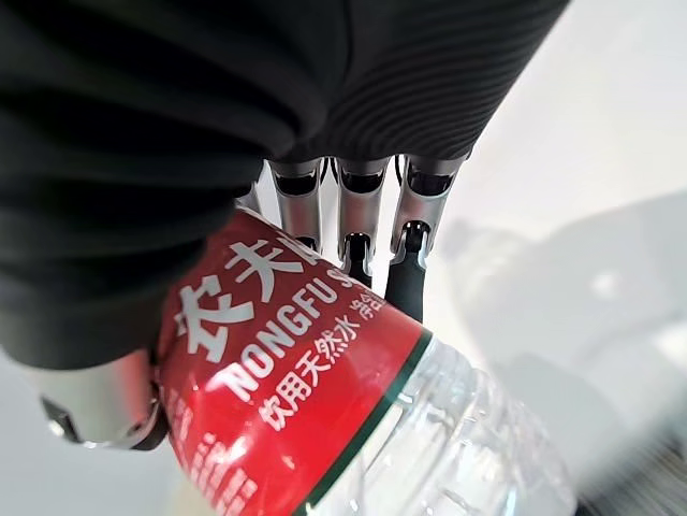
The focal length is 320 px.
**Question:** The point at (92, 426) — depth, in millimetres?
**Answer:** In this image, the depth of the point at (92, 426) is roughly 68 millimetres.

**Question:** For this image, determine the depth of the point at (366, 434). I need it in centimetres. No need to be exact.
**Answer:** The point at (366, 434) lies at roughly 6 centimetres from the camera.

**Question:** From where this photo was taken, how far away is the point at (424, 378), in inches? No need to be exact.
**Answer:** Relative to the camera, the point at (424, 378) sits at a depth of 3 inches.

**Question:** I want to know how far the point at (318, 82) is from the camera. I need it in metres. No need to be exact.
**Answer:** From the viewpoint of this photo, the point at (318, 82) is 0.05 metres away.

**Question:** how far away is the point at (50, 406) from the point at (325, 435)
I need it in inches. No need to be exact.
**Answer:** Measured in 3D, the distance from the point at (325, 435) to the point at (50, 406) is 2 inches.

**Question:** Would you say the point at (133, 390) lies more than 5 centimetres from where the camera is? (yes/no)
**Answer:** Yes

